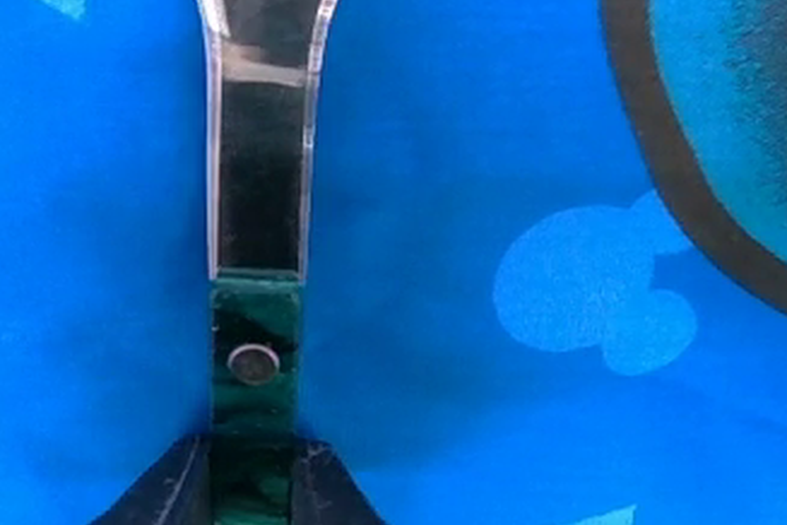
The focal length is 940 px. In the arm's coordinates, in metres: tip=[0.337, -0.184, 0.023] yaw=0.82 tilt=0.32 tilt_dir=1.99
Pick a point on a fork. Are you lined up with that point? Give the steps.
Fork: at (258, 169)
Spot straight below the gripper: (254, 458)
Offset right in the picture ≈ 0.000 m
Offset up in the picture ≈ 0.052 m
Picture right, in the arm's axes = (cos(yaw), sin(yaw)) = (cos(0.82), sin(0.82)) = (0.682, 0.731)
Picture up, in the arm's axes = (-sin(yaw), cos(yaw)) = (-0.731, 0.682)
Move = offset right · picture right + offset up · picture up = 0.000 · (0.682, 0.731) + 0.052 · (-0.731, 0.682) = (-0.038, 0.035) m
Target = tip + move = (0.337, -0.184) + (-0.038, 0.035) = (0.299, -0.149) m
Length of the move = √((-0.038)² + 0.035²) = 0.052 m
Lined up (within 0.02 m)? 0.052 ≥ 0.02, so no
